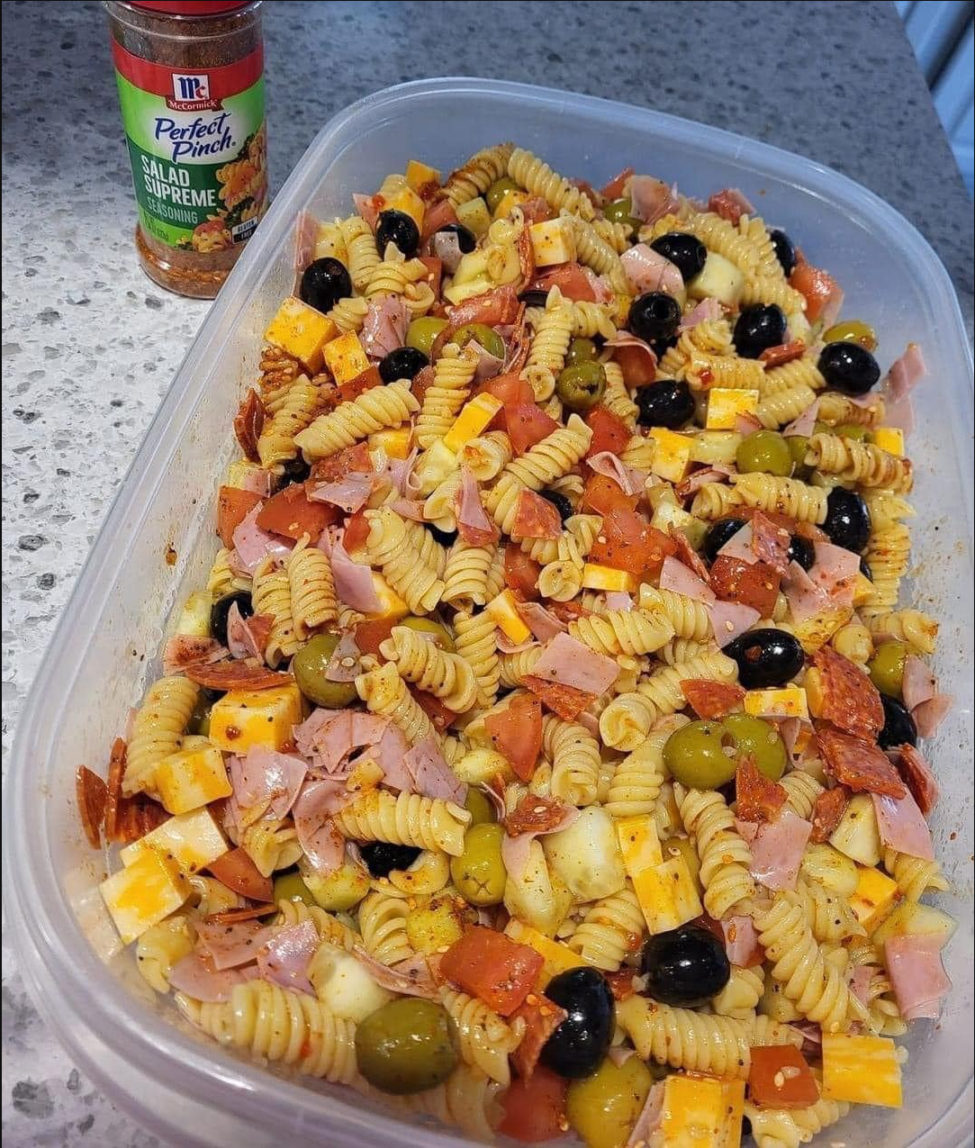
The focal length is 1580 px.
the yellow cheese cube @ <182, 842> longest dimension ... 0.022 metres
width across the tomato chunk @ <492, 968> ... 0.019 metres
gripper opening for the green olive @ <407, 1046> ... 0.018 metres
closest between the black olive @ <580, 1023> and the ham slice @ <575, 666> ... the black olive
